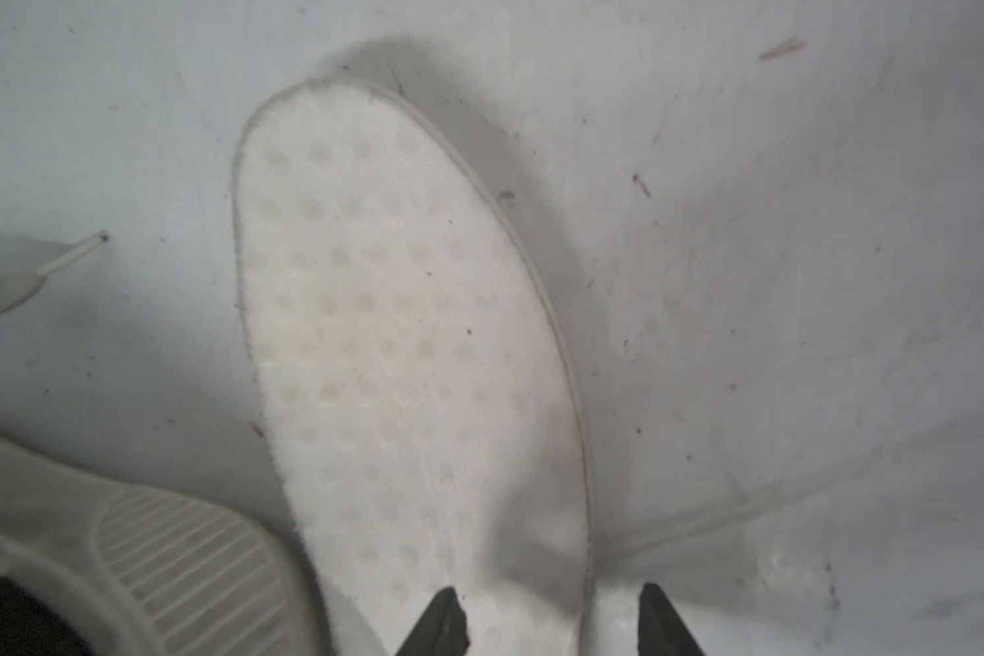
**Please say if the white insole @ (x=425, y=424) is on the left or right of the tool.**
left

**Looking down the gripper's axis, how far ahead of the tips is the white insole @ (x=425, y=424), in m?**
0.020 m

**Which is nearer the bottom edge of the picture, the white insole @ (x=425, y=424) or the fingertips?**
the fingertips

